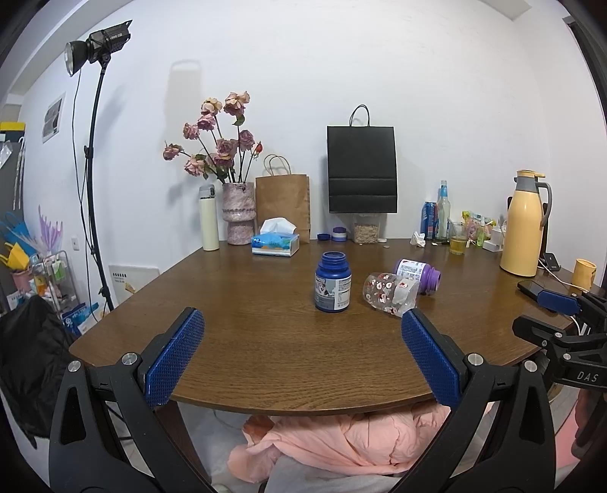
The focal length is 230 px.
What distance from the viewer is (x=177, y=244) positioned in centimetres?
99.3

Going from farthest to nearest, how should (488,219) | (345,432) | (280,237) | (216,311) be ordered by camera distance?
1. (488,219)
2. (280,237)
3. (216,311)
4. (345,432)

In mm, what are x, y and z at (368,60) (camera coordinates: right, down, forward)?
(297, -803, 778)

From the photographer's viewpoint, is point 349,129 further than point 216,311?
Yes

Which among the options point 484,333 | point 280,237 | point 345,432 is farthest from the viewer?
point 280,237

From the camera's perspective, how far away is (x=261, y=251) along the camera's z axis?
73.9cm

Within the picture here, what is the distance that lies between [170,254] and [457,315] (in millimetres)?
1137

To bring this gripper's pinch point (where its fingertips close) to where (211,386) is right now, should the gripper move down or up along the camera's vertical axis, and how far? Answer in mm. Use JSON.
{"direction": "down", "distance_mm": 136}

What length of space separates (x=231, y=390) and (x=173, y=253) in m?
0.95

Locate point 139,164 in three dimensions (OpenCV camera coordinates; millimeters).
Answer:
(-801, -383, 905)

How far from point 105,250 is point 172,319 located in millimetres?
1126

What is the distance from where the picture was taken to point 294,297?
0.46 metres

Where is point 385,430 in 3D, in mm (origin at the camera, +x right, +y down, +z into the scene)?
(110, 248, 217)

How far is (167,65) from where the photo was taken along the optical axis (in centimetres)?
78.3

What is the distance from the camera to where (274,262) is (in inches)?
26.47

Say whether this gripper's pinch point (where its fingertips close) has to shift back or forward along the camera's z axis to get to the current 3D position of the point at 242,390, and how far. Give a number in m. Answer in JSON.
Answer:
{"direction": "forward", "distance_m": 0.092}

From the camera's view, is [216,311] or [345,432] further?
[216,311]

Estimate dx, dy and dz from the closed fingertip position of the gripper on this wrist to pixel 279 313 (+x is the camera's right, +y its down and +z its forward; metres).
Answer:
(-0.039, 0.092, 0.269)

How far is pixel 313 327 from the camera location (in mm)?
355

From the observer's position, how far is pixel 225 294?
46.6cm

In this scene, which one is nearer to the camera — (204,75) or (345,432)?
(345,432)

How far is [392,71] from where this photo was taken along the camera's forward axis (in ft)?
2.58

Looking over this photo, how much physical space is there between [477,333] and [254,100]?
105.3 cm

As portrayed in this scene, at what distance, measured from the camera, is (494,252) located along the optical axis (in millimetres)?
693

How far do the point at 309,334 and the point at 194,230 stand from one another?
0.83m

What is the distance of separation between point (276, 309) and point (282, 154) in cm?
68.0

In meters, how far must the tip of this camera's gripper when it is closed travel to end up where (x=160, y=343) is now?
0.08
